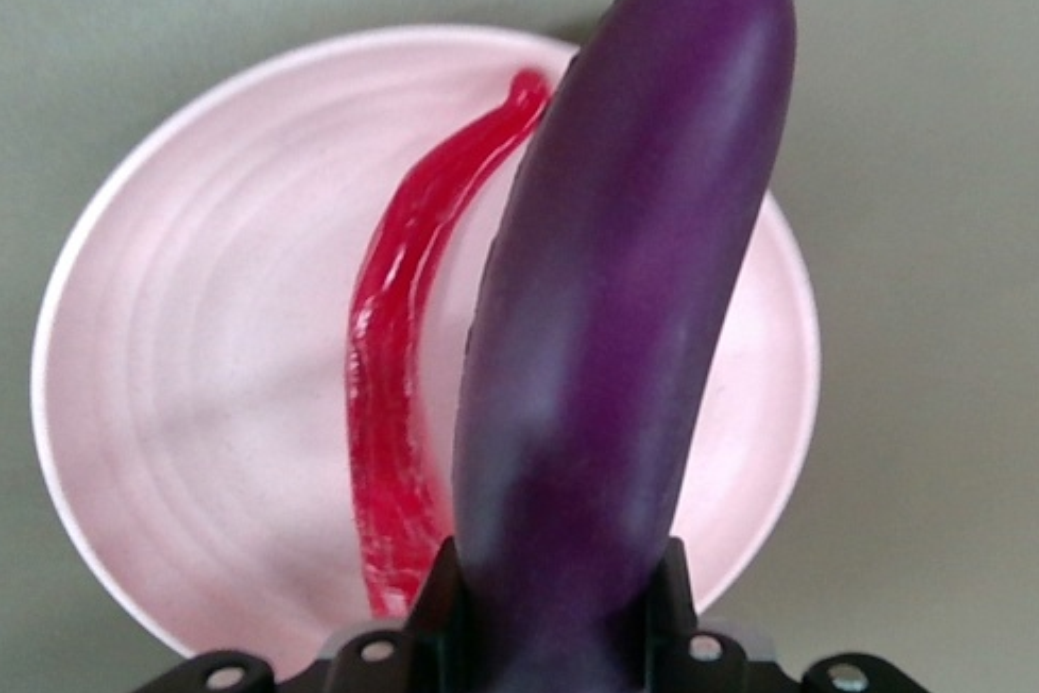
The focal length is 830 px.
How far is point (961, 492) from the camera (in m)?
0.290
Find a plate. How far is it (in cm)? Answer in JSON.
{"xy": [188, 390], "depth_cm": 21.6}
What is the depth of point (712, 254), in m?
0.122
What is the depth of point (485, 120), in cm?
20.8
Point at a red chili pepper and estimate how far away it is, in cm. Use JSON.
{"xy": [404, 519], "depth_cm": 23.6}
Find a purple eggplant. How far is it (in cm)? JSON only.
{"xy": [644, 173], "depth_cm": 11.5}
